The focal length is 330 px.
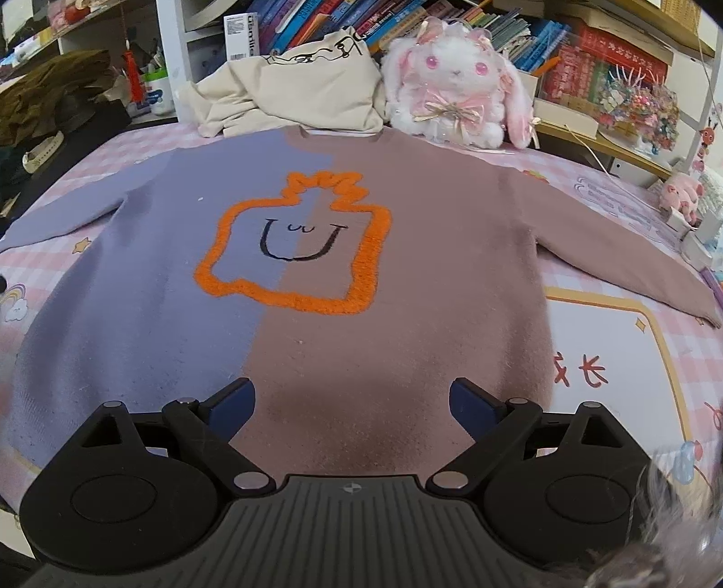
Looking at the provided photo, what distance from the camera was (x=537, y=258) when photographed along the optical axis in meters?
0.265

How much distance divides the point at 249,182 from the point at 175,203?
0.256 ft

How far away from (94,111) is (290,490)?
0.757 m

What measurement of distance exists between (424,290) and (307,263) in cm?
8.4

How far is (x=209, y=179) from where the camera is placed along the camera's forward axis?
31.5 cm

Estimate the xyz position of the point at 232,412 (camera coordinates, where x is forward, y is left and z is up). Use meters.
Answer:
(0.103, 0.043, -0.039)

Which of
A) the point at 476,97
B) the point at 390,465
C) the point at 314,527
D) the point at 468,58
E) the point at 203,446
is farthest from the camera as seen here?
the point at 476,97

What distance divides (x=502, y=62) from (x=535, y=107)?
0.454ft

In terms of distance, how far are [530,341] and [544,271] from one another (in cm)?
9.3

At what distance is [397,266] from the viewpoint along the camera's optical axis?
239mm

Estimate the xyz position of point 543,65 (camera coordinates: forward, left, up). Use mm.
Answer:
(366, -275, 342)

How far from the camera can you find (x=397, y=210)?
11.20 inches

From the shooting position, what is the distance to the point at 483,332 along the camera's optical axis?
0.664 ft

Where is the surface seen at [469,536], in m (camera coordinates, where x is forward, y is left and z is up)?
(0.041, -0.017, -0.037)

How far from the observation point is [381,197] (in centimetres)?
29.8

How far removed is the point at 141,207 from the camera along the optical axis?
0.280 metres

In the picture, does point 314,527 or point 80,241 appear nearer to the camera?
point 314,527

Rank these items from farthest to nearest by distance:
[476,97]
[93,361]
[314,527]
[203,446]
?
1. [476,97]
2. [93,361]
3. [203,446]
4. [314,527]

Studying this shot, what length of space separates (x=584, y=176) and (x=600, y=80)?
0.659 ft

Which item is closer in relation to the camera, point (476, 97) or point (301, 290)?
point (301, 290)

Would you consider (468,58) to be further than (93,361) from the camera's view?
Yes

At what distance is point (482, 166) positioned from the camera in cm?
35.3

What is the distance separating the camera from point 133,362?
0.175 metres
